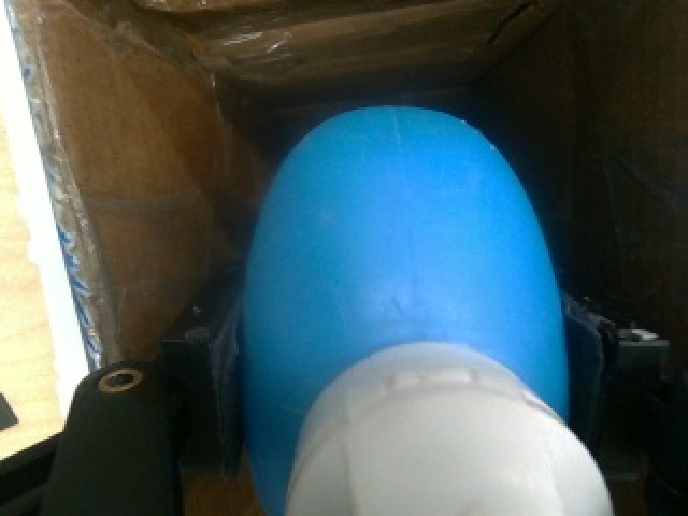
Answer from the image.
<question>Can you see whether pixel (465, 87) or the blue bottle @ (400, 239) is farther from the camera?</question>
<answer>Pixel (465, 87), I'd say.</answer>
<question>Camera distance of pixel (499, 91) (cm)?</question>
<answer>Its depth is about 16.8 cm.</answer>
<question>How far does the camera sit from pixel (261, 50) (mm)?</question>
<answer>I'd say 132 mm.</answer>
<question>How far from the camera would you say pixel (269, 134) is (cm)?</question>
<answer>19.6 cm.</answer>
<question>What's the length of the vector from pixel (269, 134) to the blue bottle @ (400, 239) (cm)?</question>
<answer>Around 13.7 cm.</answer>
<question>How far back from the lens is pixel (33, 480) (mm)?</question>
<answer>The depth is 65 mm.</answer>
